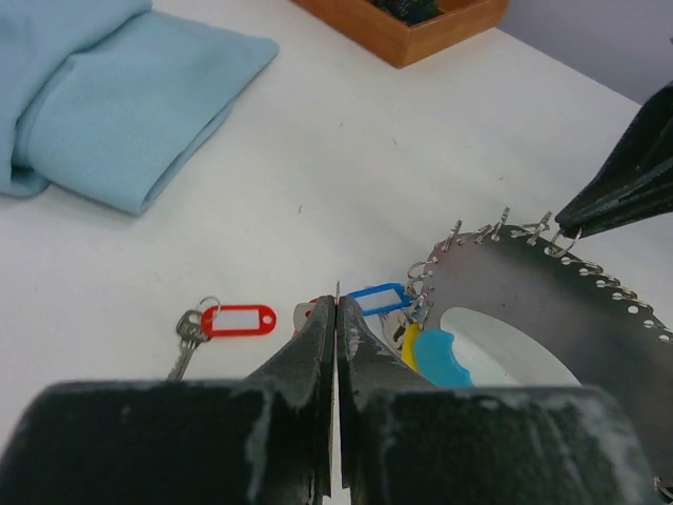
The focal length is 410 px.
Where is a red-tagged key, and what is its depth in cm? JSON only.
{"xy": [221, 320], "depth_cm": 26.7}
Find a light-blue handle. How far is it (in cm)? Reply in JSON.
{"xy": [437, 365], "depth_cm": 25.1}
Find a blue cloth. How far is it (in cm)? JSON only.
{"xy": [116, 86], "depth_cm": 32.0}
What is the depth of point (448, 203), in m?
0.375
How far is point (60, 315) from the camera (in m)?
0.252
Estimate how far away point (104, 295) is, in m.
0.265
